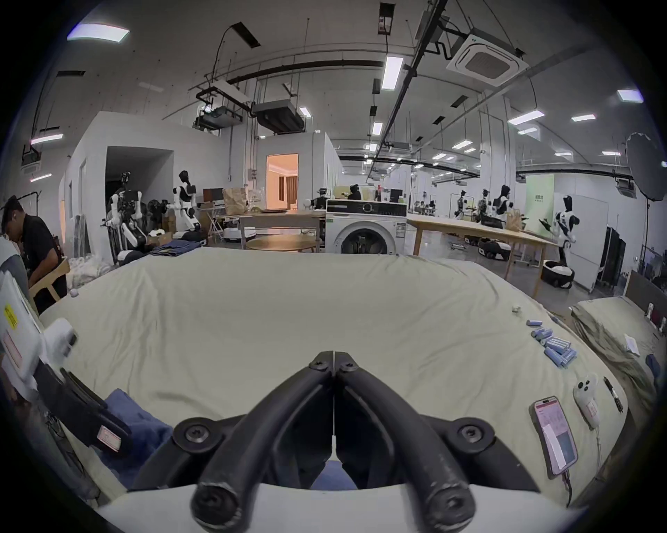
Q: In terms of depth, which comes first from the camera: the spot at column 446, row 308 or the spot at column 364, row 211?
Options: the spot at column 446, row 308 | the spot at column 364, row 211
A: the spot at column 446, row 308
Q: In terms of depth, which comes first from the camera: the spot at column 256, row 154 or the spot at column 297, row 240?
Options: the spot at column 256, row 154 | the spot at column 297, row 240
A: the spot at column 297, row 240
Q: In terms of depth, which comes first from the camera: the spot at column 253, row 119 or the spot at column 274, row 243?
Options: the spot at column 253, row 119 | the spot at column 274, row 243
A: the spot at column 274, row 243
